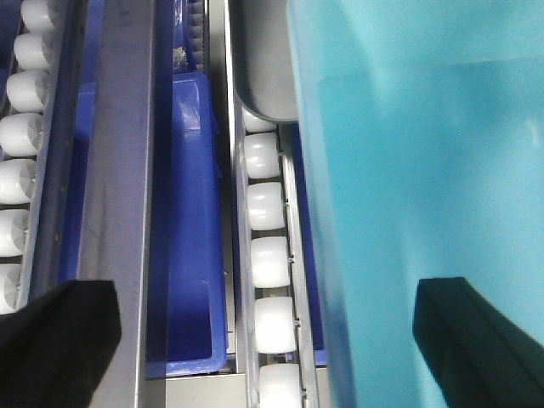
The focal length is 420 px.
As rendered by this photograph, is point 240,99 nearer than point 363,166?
No

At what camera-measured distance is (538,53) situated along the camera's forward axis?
0.704 ft

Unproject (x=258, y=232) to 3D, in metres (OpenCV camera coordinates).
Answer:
(-0.002, 0.031, 0.275)

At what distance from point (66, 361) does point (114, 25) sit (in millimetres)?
244

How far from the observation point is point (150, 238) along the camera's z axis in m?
0.238

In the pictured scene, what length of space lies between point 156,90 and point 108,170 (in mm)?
62

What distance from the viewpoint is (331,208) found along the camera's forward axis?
15.0 centimetres

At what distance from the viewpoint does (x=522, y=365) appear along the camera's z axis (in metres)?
0.079

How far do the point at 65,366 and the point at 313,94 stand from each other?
11.3 cm

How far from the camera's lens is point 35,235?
0.902 ft

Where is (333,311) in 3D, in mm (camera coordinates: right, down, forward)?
(24, 43, 142)

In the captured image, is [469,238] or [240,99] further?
[240,99]

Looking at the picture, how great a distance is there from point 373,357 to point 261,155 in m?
0.141

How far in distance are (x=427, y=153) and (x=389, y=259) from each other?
5.7cm

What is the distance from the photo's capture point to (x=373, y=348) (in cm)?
21.5

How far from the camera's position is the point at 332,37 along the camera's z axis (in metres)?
0.216

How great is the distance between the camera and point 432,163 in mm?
211

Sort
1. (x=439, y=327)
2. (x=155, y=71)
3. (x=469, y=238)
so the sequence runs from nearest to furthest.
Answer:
(x=439, y=327)
(x=469, y=238)
(x=155, y=71)

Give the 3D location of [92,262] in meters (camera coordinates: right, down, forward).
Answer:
(-0.093, 0.042, 0.232)

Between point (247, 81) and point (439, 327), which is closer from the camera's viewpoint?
point (439, 327)

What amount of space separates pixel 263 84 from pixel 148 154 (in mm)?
89

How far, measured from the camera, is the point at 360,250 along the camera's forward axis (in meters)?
0.212

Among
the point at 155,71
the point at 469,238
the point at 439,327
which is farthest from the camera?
the point at 155,71
